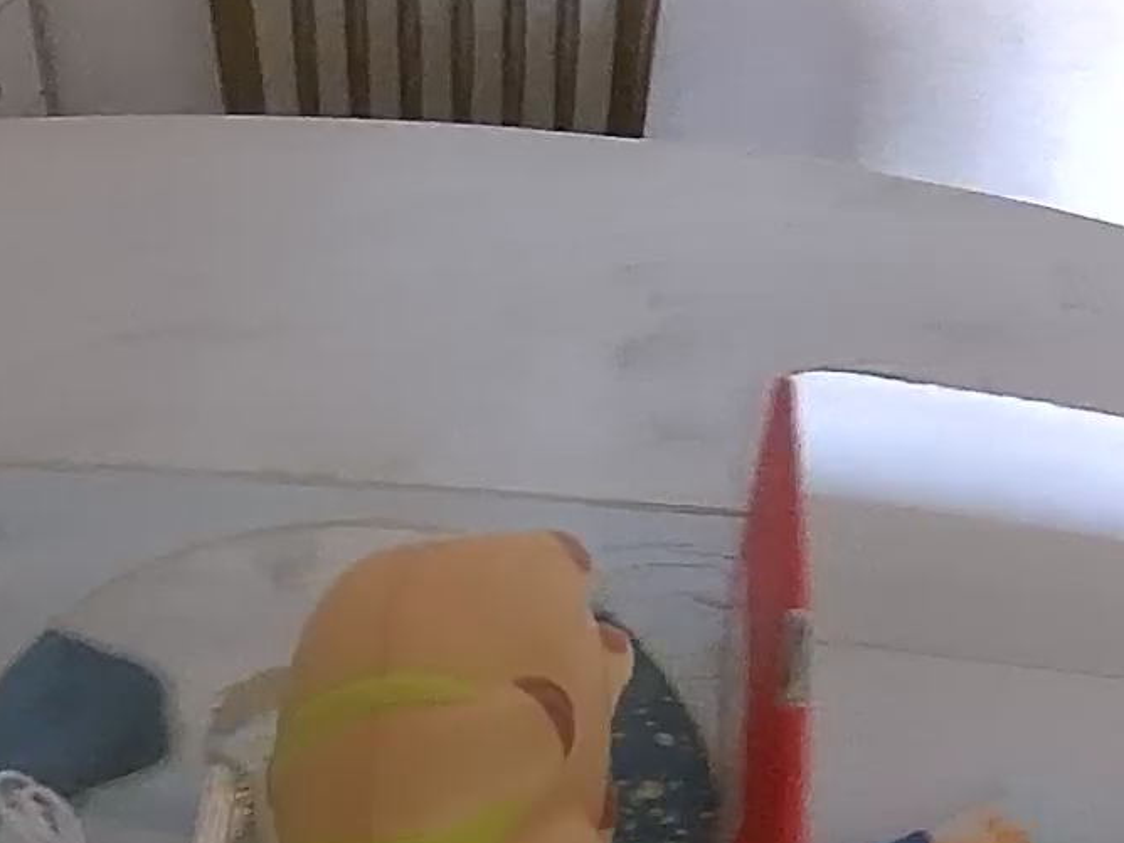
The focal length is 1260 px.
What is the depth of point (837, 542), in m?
0.388
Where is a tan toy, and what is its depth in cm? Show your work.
Position in the image: (445, 803)
Edge pixels: (273, 823), (607, 840)
Apparent span = √((607 - 273)² + (840 - 823)²) = 334 px
Physical span ≈ 3.7 cm
Distance = focal length × physical span / apparent span = 1260 × 3.7 / 334 = 14.0 cm
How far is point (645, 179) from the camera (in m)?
0.639
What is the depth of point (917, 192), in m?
0.641
